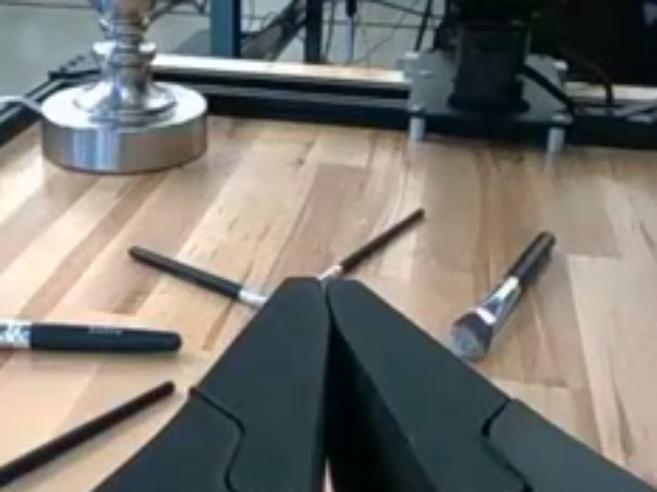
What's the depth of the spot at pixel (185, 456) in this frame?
6 centimetres

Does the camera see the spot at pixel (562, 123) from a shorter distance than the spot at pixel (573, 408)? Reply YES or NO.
NO

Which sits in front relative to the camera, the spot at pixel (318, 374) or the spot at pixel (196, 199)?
the spot at pixel (318, 374)

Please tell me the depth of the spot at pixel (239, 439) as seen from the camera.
7 centimetres

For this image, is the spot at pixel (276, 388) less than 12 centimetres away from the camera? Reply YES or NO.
YES

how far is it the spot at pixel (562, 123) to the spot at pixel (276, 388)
61 centimetres

